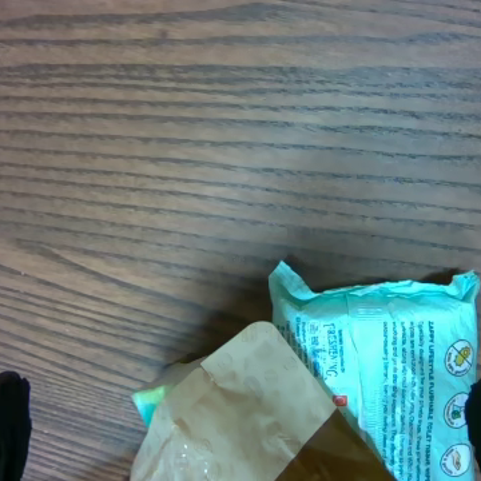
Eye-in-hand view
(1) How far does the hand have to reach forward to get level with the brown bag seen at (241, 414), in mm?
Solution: 34 mm
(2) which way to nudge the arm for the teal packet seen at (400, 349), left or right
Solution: Right
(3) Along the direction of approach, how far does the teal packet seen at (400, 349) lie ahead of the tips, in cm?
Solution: 4.7 cm
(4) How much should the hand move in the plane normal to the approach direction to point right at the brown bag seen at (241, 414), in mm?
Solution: 7 mm left, then 41 mm down
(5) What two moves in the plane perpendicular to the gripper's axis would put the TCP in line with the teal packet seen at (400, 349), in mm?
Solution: 47 mm right, then 24 mm down
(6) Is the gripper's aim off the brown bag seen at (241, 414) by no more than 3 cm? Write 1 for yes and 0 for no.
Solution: 0
